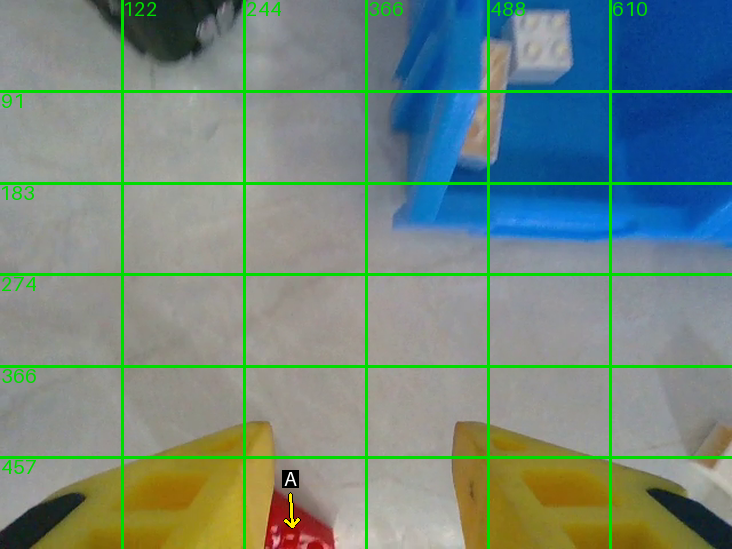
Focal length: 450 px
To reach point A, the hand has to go left.
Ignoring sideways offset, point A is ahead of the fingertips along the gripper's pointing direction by 8.0 centimeters.
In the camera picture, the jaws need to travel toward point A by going down.
